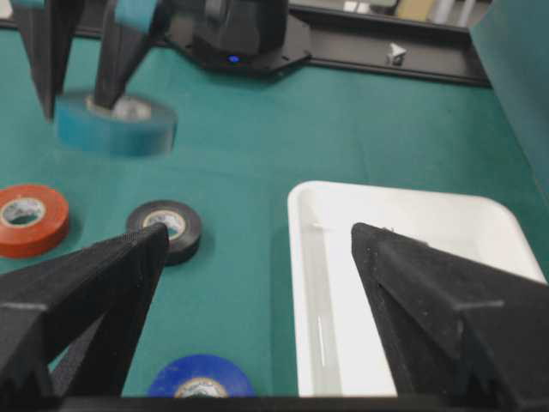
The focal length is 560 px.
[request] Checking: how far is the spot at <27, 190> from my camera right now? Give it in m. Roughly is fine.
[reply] Around 0.50 metres.
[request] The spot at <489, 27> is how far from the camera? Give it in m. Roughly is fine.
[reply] I'd say 0.78 metres.
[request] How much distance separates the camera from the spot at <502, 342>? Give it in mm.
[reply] It's roughly 79 millimetres from the lens.
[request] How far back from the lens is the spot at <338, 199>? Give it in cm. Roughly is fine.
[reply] Approximately 52 centimetres.
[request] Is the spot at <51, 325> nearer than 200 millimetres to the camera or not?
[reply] Yes
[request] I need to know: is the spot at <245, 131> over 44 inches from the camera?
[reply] No
